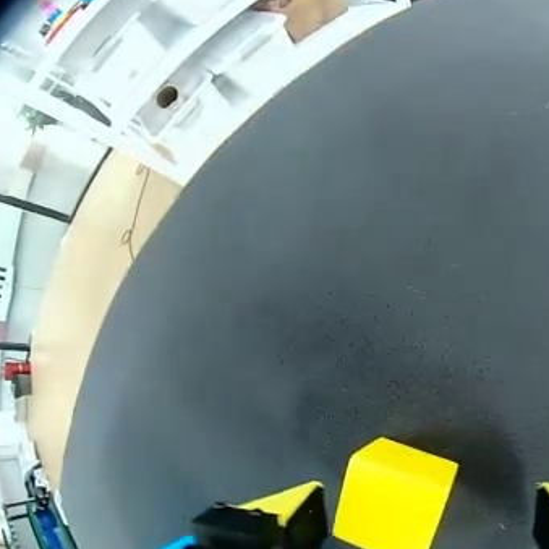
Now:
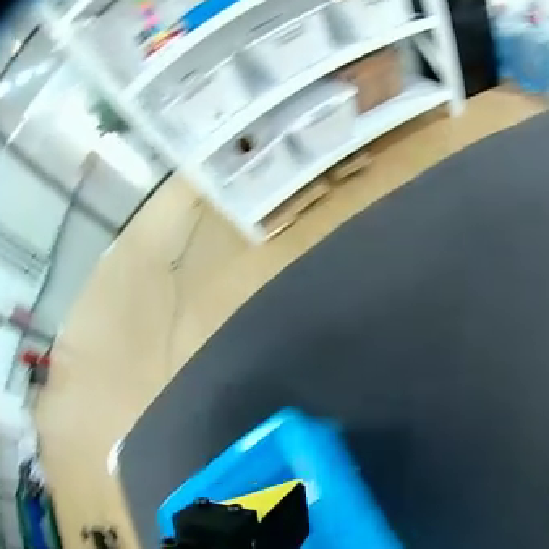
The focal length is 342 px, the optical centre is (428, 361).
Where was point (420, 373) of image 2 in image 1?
[340, 433]
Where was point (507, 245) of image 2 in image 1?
[496, 144]
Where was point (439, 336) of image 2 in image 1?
[368, 353]
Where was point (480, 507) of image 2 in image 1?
out of view
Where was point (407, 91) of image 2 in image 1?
[350, 10]
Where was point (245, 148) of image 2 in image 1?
[169, 100]
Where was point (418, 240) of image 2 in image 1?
[320, 158]
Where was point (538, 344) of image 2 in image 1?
out of view
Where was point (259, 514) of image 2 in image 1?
on the gripper
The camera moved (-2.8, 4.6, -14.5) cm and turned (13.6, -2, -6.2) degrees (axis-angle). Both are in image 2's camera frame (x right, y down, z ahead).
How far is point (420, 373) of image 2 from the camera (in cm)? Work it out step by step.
Match in image 1: (340, 433)
Lens distortion: small
Corrected for the turn = (340, 433) rotated by (-13.6, 2, 6.2) degrees = (334, 512)
Shift in y = 512 - 373 = 139 px
Pixels from centre = 512 - 361 = 151 px
Depth = (focal length × move down - pixels from centre × move ahead) / shift = (342 × 4.6 - 151 × (-14.5)) / 139 = (1573.2 - (-2189.5)) / 139 = 3762.7 / 139 = 27.1 cm
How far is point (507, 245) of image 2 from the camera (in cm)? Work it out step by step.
Match in image 1: (496, 144)
Lens distortion: too large to triangulate
Depth by eye ≈ 28.3 cm
